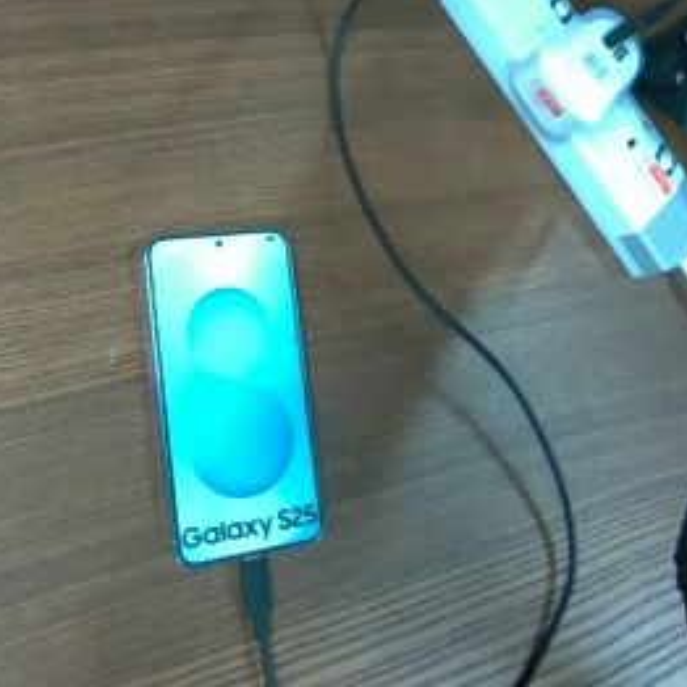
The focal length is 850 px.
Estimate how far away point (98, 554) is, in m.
0.362
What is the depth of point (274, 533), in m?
0.384
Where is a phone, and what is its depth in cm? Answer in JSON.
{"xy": [229, 350], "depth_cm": 39.2}
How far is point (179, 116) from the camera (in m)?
0.414
